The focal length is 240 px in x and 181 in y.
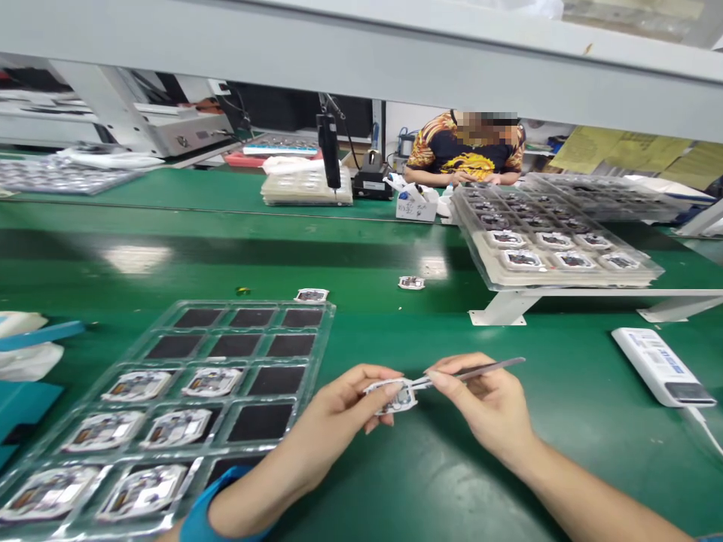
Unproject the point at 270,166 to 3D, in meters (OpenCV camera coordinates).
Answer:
(-0.281, -0.453, 0.890)

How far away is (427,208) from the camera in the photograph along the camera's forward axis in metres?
0.634

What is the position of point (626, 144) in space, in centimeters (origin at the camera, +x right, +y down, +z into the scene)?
(58.7, -38.5, 40.0)

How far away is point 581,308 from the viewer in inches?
14.91

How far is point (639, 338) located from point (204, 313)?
2.331 ft

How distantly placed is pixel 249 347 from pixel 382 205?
23.43 inches

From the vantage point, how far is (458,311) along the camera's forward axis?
403mm

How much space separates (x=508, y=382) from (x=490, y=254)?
0.188 meters

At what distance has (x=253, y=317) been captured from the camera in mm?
437

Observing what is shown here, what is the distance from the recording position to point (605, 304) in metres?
0.366

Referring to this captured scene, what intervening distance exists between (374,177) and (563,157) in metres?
0.502

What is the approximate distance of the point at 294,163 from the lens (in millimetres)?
915

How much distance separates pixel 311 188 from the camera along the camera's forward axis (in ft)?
2.529

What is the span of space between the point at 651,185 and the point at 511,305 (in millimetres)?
829

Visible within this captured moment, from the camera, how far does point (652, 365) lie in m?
0.257

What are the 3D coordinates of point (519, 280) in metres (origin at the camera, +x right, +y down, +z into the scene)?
(0.180, 0.014, 0.239)

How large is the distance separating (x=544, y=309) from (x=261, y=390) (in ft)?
1.571

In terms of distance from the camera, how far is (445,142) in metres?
0.946
